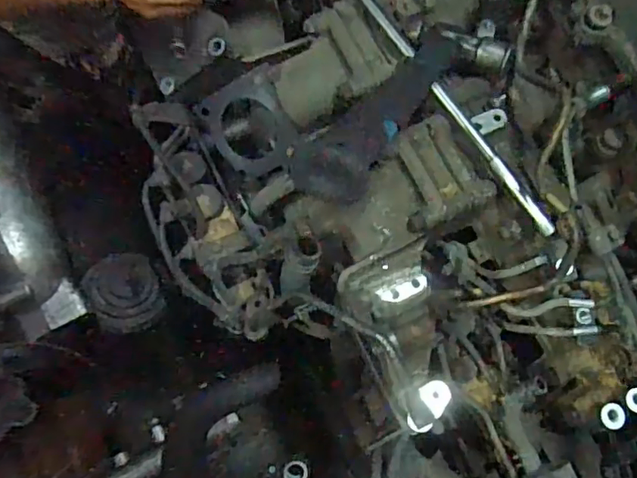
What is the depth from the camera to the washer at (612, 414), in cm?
51.2
